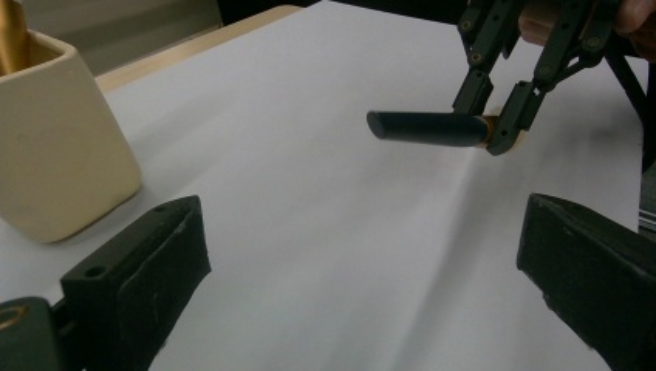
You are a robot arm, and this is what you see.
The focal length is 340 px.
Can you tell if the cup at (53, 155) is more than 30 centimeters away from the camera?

no

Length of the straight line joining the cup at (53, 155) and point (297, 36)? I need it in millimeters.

about 383 millimeters

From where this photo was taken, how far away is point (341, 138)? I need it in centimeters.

about 31.3 centimeters

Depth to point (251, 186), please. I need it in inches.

about 10.5 inches

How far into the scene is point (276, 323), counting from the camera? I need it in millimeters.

about 187 millimeters

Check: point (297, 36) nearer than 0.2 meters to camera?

no

